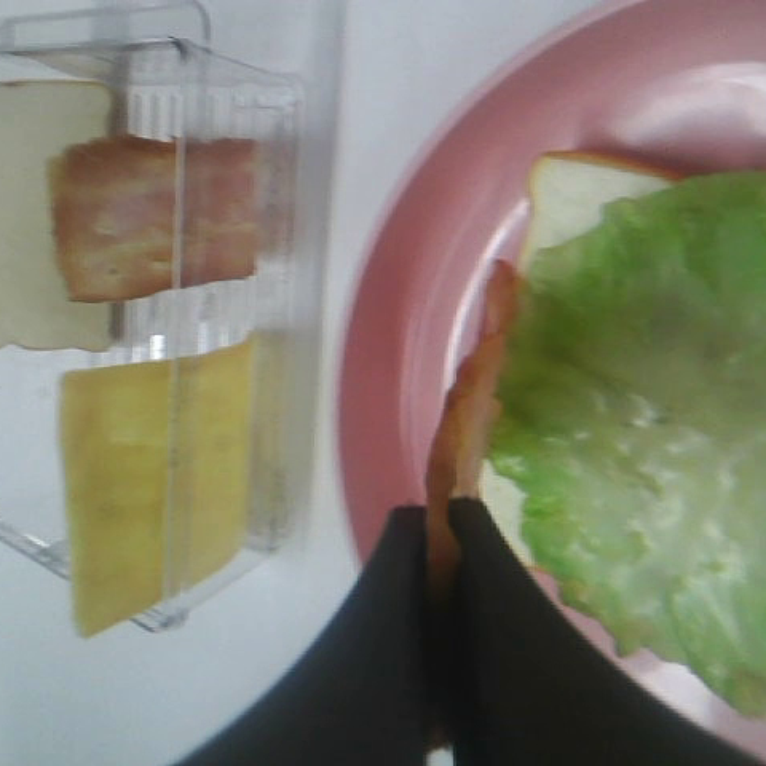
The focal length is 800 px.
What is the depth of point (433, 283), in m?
0.227
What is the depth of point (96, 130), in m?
0.308
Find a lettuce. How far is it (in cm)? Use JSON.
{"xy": [710, 481], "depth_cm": 16.9}
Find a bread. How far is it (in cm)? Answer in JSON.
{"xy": [583, 192], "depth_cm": 18.1}
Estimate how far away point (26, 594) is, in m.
0.410
